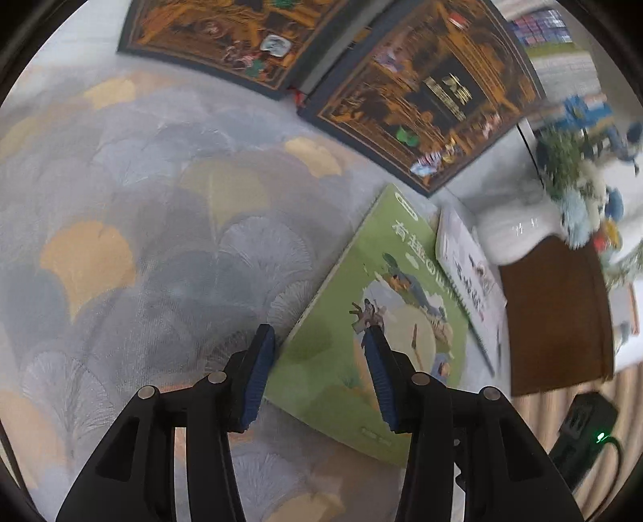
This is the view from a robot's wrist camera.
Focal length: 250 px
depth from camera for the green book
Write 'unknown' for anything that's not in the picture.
15.1cm.
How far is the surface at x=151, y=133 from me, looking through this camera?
It's 11.7cm away.
